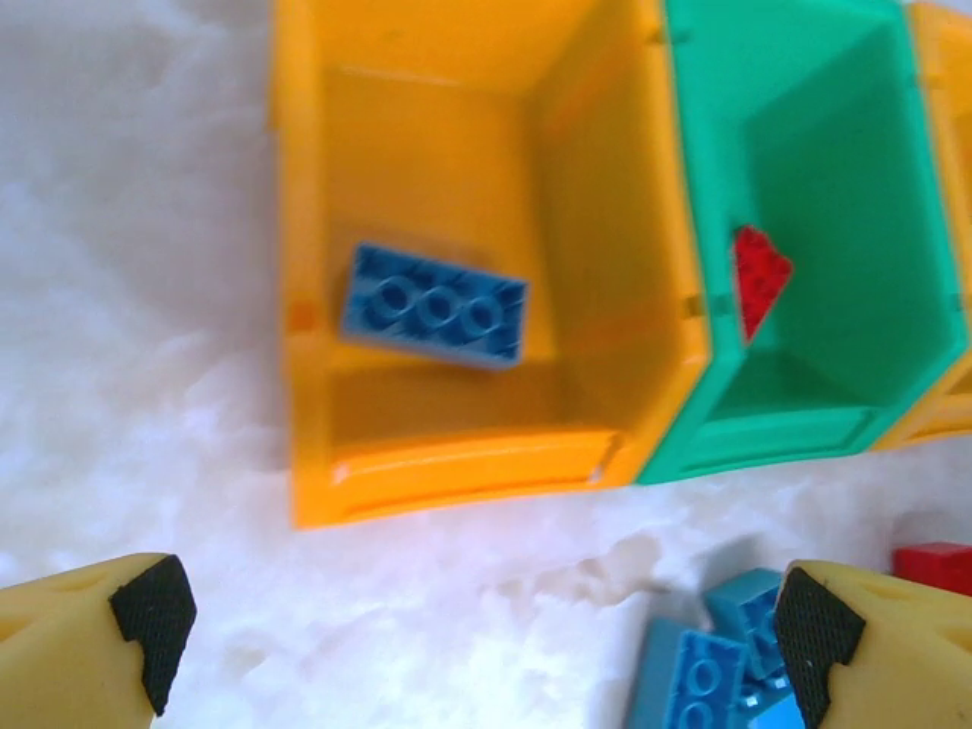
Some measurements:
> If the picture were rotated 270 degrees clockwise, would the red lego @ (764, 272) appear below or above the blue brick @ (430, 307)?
Above
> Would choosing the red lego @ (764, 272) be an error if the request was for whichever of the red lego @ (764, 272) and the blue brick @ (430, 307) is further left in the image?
Yes
